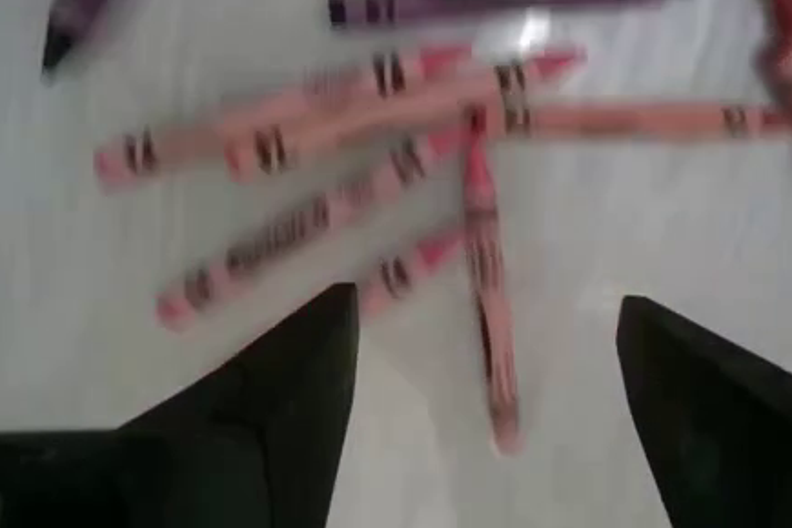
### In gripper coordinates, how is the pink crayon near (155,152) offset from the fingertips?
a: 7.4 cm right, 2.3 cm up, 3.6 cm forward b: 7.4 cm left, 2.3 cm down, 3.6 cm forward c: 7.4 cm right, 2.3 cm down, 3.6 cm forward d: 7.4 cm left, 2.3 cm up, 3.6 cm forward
d

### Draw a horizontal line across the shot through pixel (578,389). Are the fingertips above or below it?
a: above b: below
a

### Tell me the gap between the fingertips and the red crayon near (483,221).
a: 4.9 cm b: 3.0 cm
a

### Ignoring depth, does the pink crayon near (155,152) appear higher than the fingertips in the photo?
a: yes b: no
a

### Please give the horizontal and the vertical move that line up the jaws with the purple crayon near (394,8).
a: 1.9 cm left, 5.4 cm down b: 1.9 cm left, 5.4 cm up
b

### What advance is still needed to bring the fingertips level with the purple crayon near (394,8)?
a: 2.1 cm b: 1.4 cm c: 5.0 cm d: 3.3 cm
c

